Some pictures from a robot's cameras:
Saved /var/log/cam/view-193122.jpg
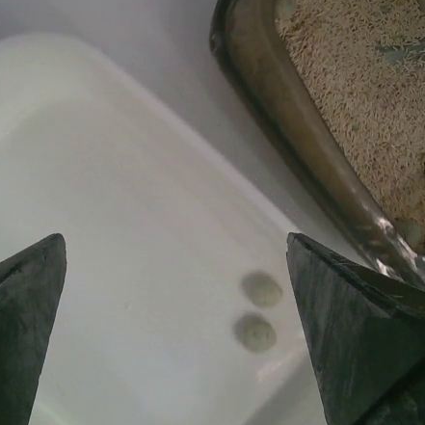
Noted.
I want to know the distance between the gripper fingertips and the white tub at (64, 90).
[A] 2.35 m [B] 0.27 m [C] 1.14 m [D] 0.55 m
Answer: B
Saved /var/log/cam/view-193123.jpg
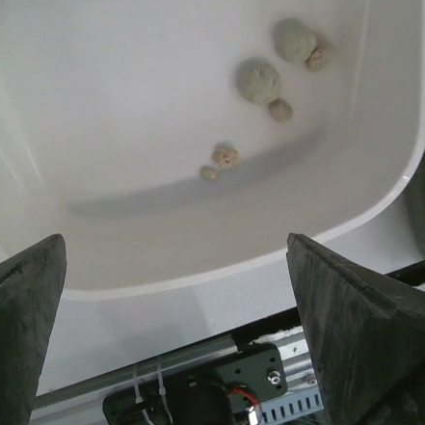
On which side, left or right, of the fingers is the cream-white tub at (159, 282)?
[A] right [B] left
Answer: B
